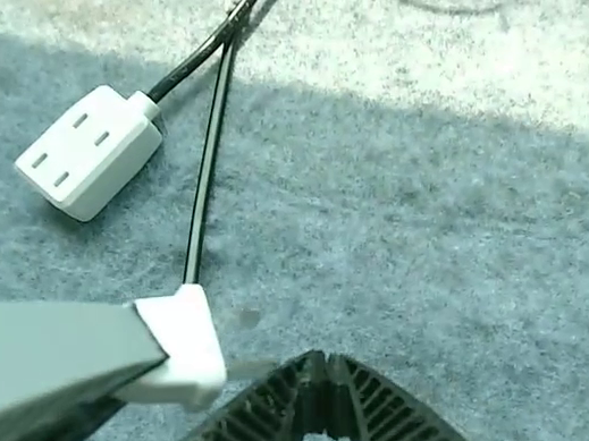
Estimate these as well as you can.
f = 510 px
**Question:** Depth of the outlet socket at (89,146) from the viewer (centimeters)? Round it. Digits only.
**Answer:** 20

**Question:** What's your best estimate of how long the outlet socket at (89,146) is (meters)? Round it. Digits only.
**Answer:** 0.06

